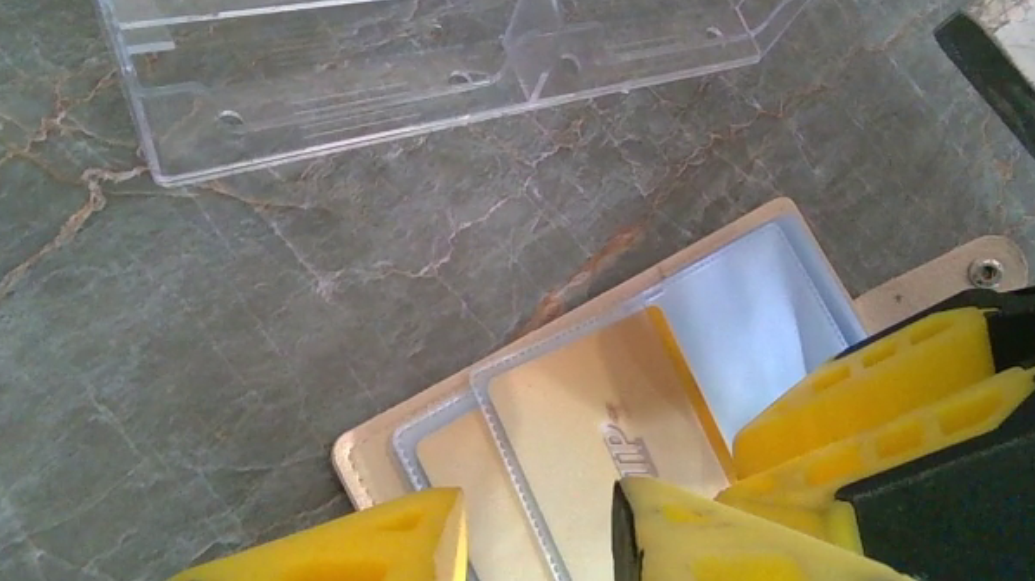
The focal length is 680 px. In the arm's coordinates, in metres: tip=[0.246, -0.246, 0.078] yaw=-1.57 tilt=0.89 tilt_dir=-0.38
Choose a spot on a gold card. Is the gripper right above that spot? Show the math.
Gold card: pixel (565, 427)
Where the gripper would land: (415, 517)
Error right in the image ≈ 0.036 m
Error up in the image ≈ 0.021 m
Image right, in the arm's axes = (cos(yaw), sin(yaw)) = (cos(-1.57), sin(-1.57)) = (0.001, -1.000)
Image up, in the arm's axes = (-sin(yaw), cos(yaw)) = (1.000, 0.001)
Move = error right × image right + error up × image up = 0.036 × (0.001, -1.000) + 0.021 × (1.000, 0.001) = (0.021, -0.036) m
Target = tip + move = (0.246, -0.246) + (0.021, -0.036) = (0.267, -0.282) m
Length of the move = √(0.021² + (-0.036)²) = 0.042 m
Lined up (within 0.02 m)? 0.042 ≥ 0.02, so no
